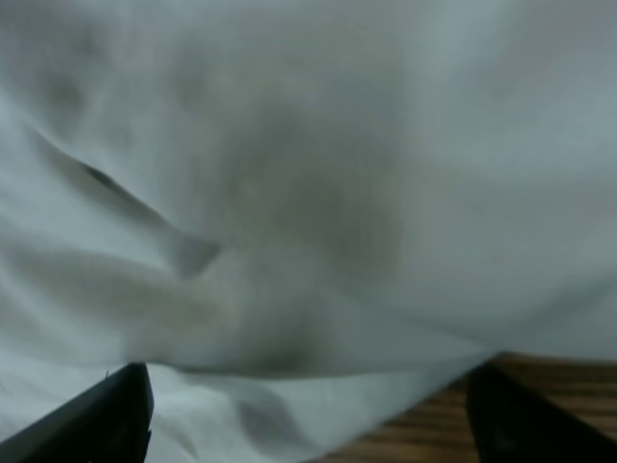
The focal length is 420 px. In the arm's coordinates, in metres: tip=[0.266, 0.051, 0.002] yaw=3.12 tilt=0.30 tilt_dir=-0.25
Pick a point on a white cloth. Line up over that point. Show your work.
White cloth: at (420, 192)
Spot straight below the gripper: (335, 342)
Offset right in the picture ~ 0.018 m
Offset up in the picture ~ 0.042 m
Picture right, in the arm's axes = (cos(yaw), sin(yaw)) = (cos(3.12), sin(3.12)) = (-1.000, 0.022)
Picture up, in the arm's axes = (-sin(yaw), cos(yaw)) = (-0.022, -1.000)
Move = offset right * picture right + offset up * picture up = 0.018 * (-1.000, 0.022) + 0.042 * (-0.022, -1.000) = (-0.019, -0.042) m
New position = tip + move = (0.266, 0.051) + (-0.019, -0.042) = (0.247, 0.009) m
Distance to move = sqrt((-0.019)**2 + (-0.042)**2) = 0.046 m
Already lined up (within 0.02 m)? 0.046 >= 0.02, so no
